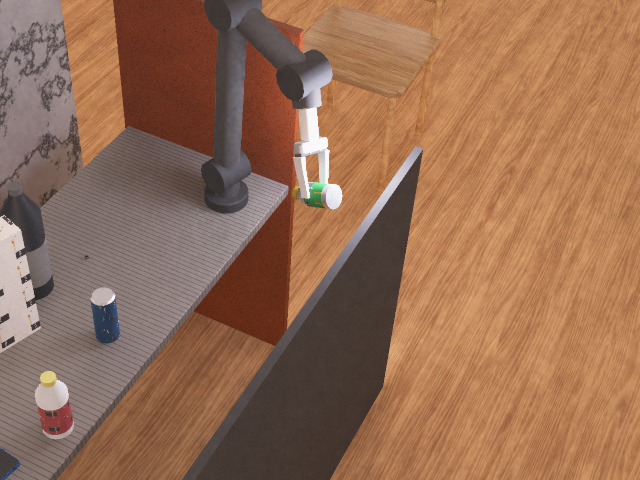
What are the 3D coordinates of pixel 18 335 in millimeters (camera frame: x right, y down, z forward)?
(-662, 210, 2198)

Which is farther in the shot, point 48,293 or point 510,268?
point 510,268

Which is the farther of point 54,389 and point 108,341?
point 108,341

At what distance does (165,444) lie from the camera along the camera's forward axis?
2.83 meters

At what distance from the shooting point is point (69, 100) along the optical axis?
2.83m

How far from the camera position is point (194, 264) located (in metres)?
2.41

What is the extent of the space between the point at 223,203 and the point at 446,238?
1.20m

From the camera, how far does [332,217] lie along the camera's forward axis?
11.635 ft

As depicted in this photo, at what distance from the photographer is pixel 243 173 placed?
2.50 meters

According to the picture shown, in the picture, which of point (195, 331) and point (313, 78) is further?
point (195, 331)

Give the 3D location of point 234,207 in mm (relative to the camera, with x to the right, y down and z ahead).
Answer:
(-217, -82, 2536)

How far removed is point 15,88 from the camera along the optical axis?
101.68 inches

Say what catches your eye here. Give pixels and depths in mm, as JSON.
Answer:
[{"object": "can", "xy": [105, 315], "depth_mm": 2153}]

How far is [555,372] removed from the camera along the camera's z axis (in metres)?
3.10

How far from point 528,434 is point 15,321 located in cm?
153.1

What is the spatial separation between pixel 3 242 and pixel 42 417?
359mm

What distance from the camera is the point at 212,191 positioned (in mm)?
2554

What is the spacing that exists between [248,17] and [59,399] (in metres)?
0.89
